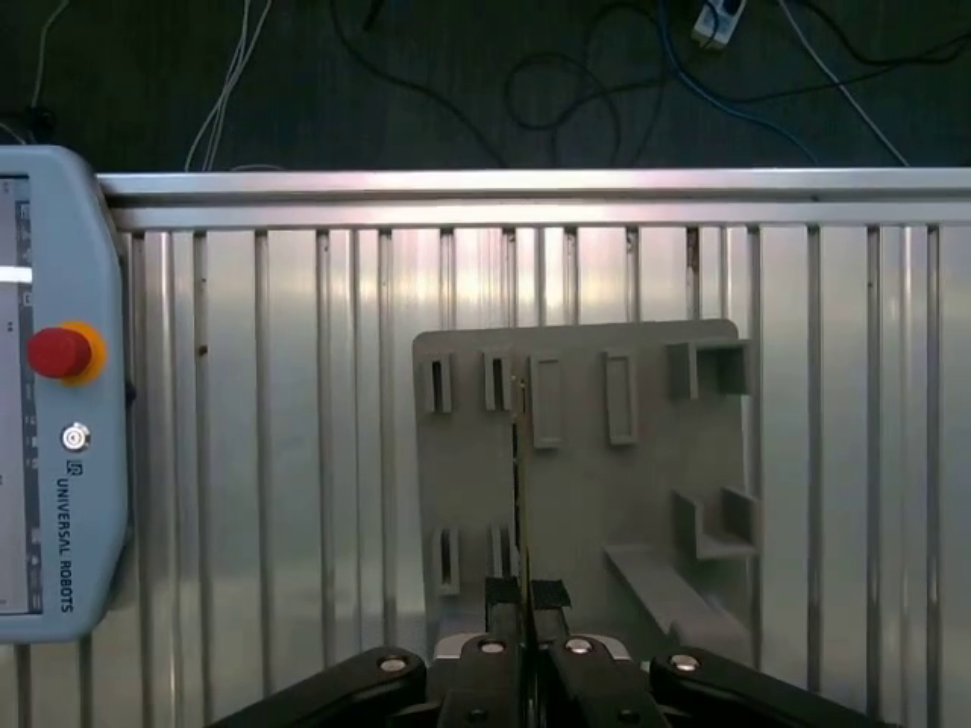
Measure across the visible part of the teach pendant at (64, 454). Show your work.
Real size ≈ 29.1 cm
Endpoints: (64, 149), (64, 640)
Size in the image = 640 − 149 = 491 px
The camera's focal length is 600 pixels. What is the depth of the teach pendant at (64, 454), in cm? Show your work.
Depth = focal length × real size / size in the image = 600 × 29.1 / 491 = 35.6 cm
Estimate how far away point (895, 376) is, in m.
0.389
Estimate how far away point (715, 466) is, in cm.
38.0
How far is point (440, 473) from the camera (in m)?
0.380
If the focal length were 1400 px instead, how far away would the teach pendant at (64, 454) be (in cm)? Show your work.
Depth = focal length × real size / size in the image = 1400 × 29.1 / 491 = 83.0 cm
